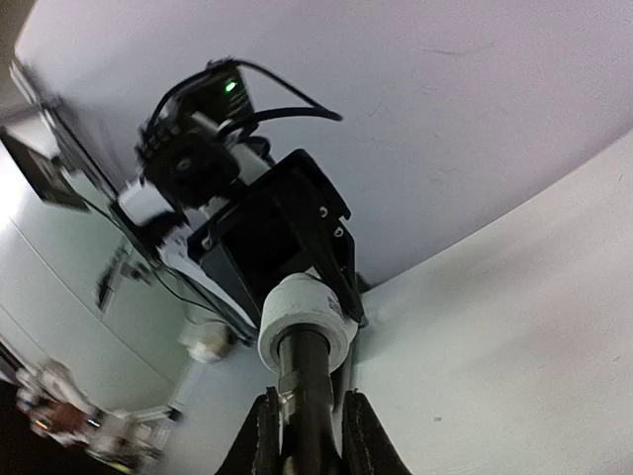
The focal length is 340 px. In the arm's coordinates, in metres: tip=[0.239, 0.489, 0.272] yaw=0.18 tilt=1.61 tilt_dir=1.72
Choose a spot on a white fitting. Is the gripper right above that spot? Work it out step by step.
White fitting: at (302, 301)
Going straight down, the gripper lands at: (316, 408)
Error right in the picture ≈ -0.001 m
Error up in the picture ≈ 0.049 m
Picture right, in the arm's axes = (cos(yaw), sin(yaw)) = (cos(0.18), sin(0.18)) = (0.984, 0.179)
Picture up, in the arm's axes = (-sin(yaw), cos(yaw)) = (-0.179, 0.984)
Move = error right · picture right + error up · picture up = -0.001 · (0.984, 0.179) + 0.049 · (-0.179, 0.984) = (-0.010, 0.048) m
Goal = tip + move = (0.239, 0.489) + (-0.010, 0.048) = (0.229, 0.537) m
Length of the move = √((-0.010)² + 0.048²) = 0.049 m
Lined up (within 0.02 m)? 0.049 ≥ 0.02, so no
